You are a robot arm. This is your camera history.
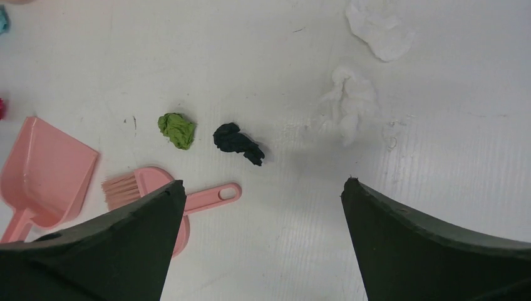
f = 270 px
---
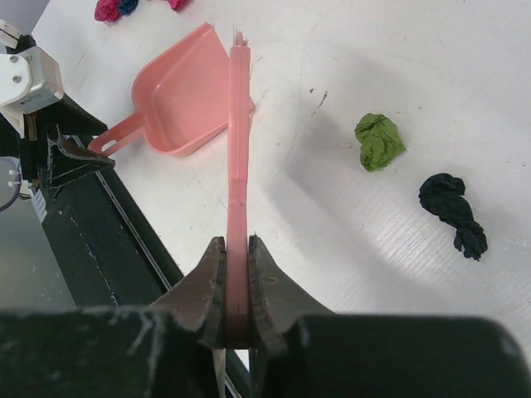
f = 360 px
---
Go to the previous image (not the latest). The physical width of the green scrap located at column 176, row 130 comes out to 4.6 cm.
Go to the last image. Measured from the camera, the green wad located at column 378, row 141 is 28.7 cm away.
